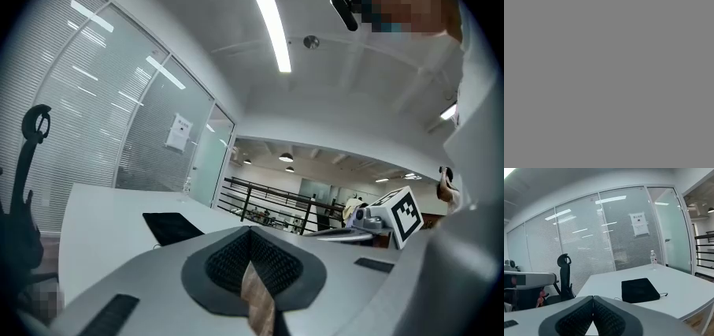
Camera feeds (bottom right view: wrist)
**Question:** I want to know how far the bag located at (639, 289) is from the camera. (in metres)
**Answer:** 0.584 m

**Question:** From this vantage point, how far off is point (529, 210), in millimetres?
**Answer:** 1618 mm

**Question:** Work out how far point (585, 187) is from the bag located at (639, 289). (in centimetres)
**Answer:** 219.3 cm

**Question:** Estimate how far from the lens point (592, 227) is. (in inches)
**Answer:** 65.9 in

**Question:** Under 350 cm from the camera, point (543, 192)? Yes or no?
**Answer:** yes

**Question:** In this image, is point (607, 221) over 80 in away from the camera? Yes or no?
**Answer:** no

